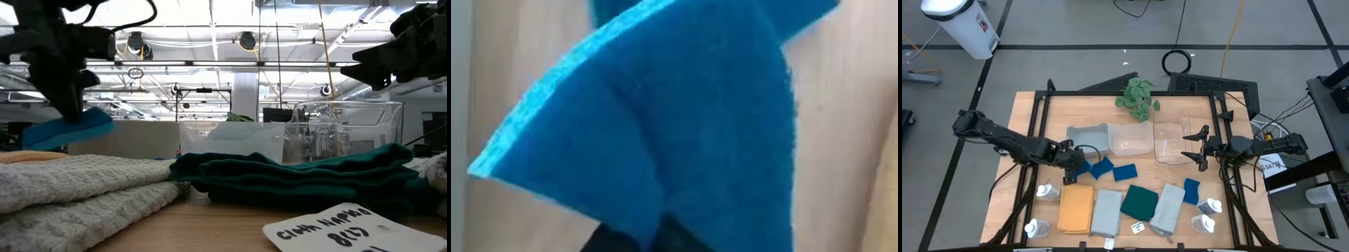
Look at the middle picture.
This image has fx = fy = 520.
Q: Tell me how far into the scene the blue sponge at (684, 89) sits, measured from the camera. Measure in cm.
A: 10.7 cm
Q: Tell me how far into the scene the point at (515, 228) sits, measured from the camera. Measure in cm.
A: 19.2 cm
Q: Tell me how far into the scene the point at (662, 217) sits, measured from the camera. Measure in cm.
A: 10.5 cm
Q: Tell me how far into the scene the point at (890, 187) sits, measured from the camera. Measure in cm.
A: 18.5 cm
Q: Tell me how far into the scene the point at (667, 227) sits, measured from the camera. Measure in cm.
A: 9.7 cm
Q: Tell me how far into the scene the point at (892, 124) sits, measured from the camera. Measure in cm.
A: 19.2 cm
